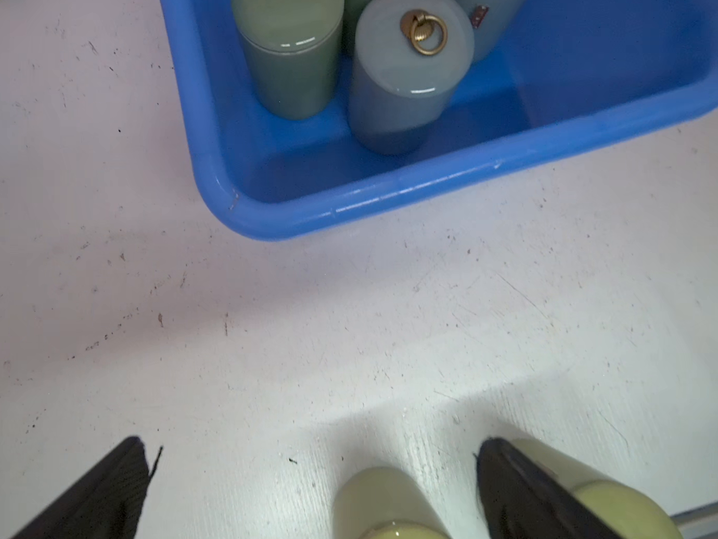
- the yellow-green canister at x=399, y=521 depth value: 0.20 meters.
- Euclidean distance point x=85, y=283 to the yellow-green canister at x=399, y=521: 0.29 meters.
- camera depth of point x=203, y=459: 0.26 meters.
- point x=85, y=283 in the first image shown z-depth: 0.27 meters.
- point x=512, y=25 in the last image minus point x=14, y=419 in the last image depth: 0.09 meters.
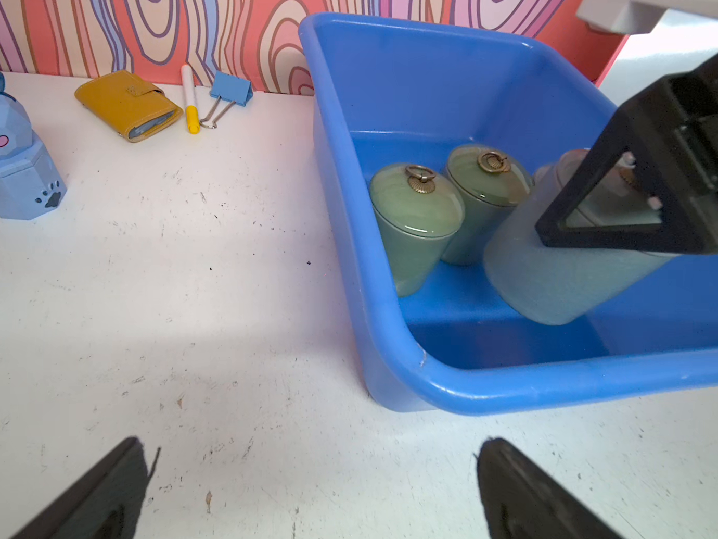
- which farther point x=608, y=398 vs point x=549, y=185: Point x=549, y=185.
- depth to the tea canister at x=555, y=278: 0.25 meters.
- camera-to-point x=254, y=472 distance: 0.23 meters.
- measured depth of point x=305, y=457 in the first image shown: 0.27 meters.
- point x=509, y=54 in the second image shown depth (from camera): 0.45 meters.
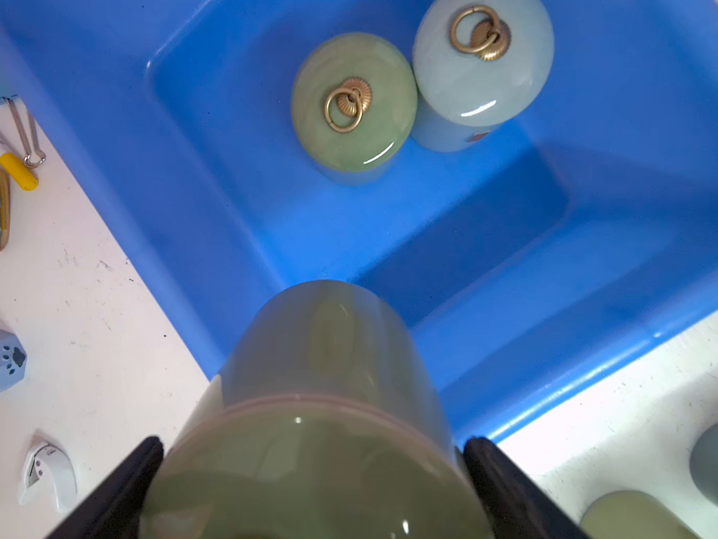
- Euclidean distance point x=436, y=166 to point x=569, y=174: 0.10 meters.
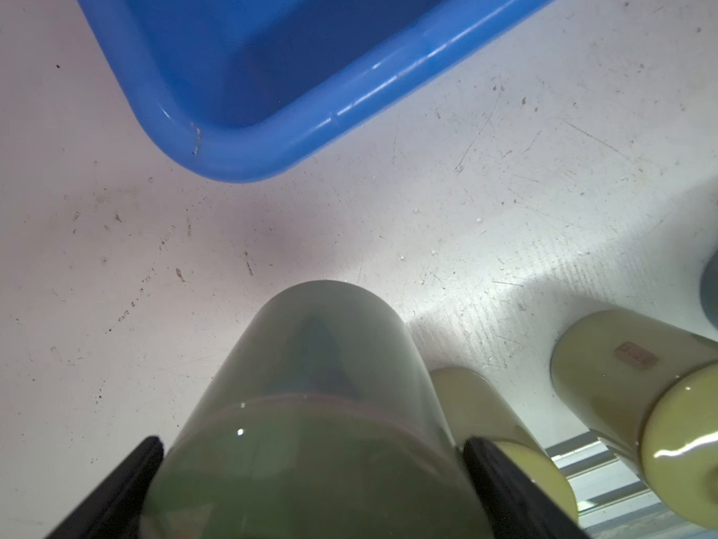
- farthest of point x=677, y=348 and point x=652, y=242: Point x=652, y=242.
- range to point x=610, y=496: 0.29 meters.
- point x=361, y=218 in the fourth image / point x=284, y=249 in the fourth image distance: 0.06 meters.
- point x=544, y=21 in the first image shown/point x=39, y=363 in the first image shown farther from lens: Point x=544, y=21 in the first image shown.
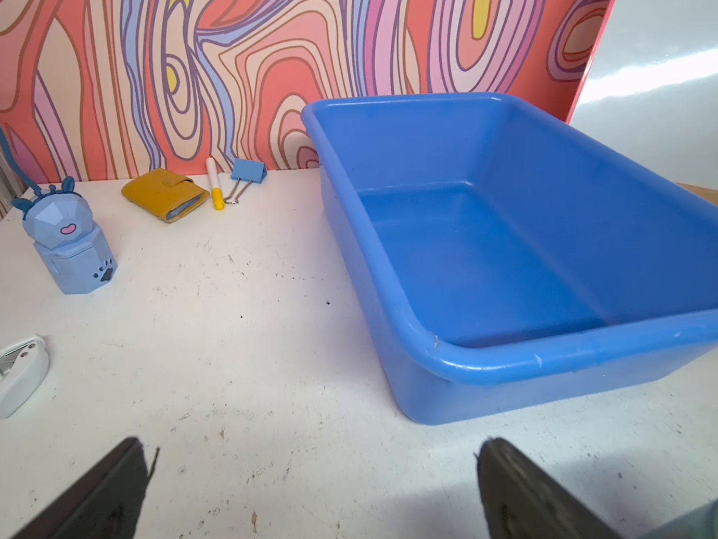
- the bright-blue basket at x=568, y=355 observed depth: 0.20 meters.
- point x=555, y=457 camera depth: 0.29 meters.
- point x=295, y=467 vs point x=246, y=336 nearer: Point x=295, y=467.
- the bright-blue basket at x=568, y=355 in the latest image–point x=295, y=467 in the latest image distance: 0.19 meters.
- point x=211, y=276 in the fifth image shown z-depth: 0.38 meters.
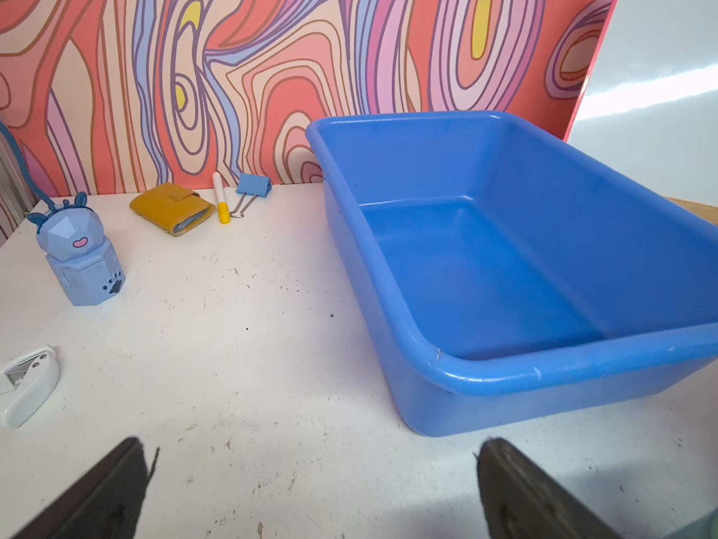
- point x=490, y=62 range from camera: 0.61 meters.
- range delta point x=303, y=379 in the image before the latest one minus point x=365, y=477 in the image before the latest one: 0.05 meters.
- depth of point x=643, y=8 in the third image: 0.19 meters.
